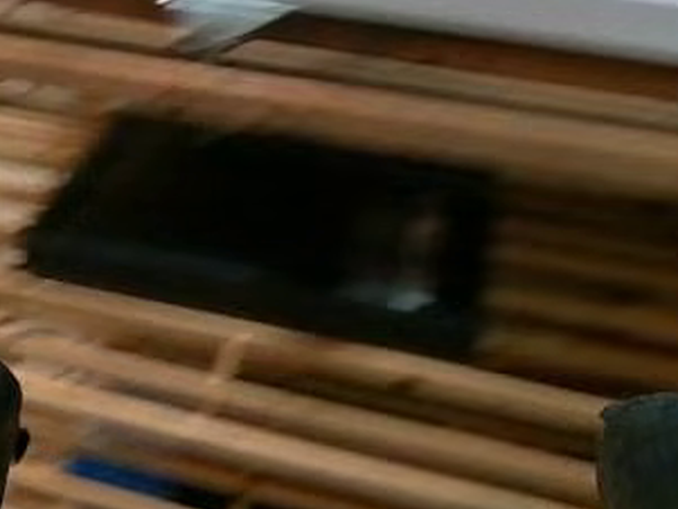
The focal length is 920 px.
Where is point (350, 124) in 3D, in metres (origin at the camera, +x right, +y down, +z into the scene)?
(0.003, -0.046, 0.334)

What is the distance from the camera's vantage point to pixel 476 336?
449mm

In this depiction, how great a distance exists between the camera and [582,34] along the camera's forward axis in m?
0.346

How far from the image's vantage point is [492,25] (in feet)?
1.145

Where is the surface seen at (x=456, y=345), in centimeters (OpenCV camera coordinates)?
(5.6, 4.5, 44.9)

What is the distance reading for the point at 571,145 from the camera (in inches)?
12.90

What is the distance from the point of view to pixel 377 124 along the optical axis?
333 millimetres

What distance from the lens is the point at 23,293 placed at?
49.2 cm

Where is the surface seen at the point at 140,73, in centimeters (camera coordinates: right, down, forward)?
(-7.6, -6.9, 34.6)

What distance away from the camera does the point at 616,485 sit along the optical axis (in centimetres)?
10.2

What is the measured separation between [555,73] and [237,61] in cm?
11.9

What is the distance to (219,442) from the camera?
1.459 feet

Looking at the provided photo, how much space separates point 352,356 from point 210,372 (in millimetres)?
84

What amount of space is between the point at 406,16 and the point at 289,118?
60 mm

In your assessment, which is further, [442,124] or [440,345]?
[440,345]

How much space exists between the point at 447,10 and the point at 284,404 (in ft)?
0.683

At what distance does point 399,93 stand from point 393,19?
0.030 m

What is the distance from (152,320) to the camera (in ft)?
1.546

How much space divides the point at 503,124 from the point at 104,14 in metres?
0.167
